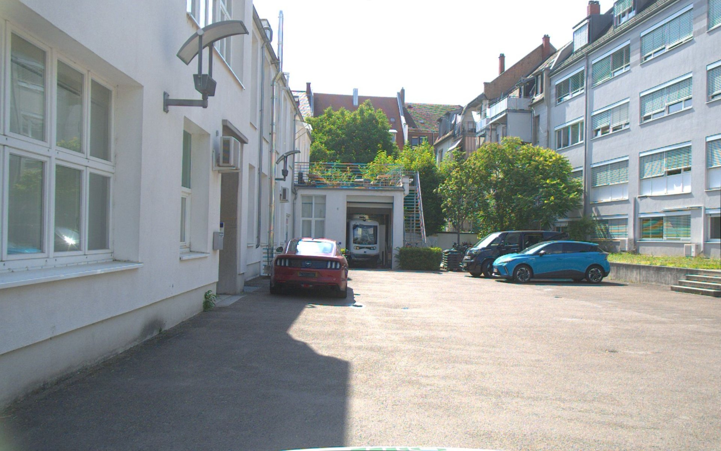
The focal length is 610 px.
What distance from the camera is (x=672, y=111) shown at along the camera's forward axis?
109 feet

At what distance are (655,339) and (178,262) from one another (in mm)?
7606

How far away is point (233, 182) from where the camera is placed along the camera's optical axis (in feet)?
46.9

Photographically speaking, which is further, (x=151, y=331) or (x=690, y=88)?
(x=690, y=88)

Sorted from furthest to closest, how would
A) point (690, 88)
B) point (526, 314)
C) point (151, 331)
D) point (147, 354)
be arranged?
point (690, 88), point (526, 314), point (151, 331), point (147, 354)

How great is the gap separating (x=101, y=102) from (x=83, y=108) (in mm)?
275

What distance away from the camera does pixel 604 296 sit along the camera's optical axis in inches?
675

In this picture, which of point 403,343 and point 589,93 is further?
point 589,93

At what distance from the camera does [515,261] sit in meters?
22.2

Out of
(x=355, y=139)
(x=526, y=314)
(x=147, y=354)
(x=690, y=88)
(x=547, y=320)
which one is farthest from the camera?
(x=355, y=139)

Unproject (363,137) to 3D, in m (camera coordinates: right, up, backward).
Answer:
(-0.27, 8.20, -61.72)

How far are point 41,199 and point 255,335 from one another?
3821 millimetres

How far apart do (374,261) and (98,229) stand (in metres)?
25.9

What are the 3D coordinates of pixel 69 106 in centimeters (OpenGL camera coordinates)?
(-339, 126, -692)

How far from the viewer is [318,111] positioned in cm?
7707

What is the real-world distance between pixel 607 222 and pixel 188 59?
31.8 m

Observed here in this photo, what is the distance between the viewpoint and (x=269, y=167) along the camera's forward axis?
22.8 m

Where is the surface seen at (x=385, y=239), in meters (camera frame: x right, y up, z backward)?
(1.16, -0.98, -35.83)

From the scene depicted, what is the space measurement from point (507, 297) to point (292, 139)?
58.3 feet

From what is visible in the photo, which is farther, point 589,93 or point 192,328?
point 589,93

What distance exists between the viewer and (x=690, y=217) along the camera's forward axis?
28.3 meters

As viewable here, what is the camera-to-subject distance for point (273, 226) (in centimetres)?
2226

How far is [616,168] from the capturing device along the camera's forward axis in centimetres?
3469
